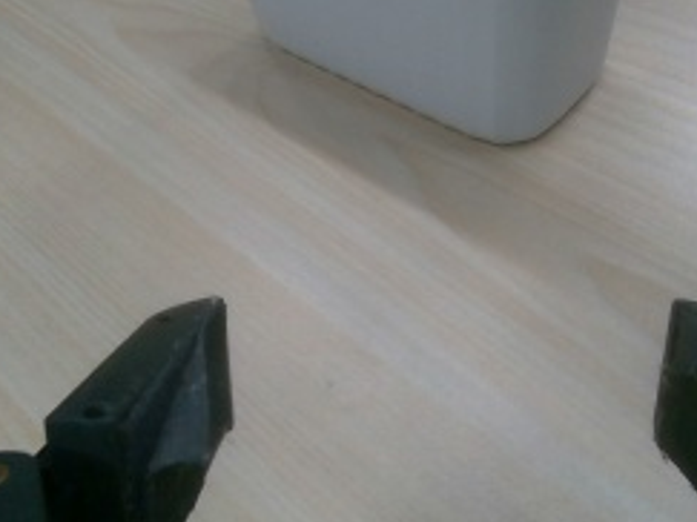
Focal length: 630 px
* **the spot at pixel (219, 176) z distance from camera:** 0.238 metres
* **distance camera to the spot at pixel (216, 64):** 0.275 metres
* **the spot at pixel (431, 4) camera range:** 0.189 metres
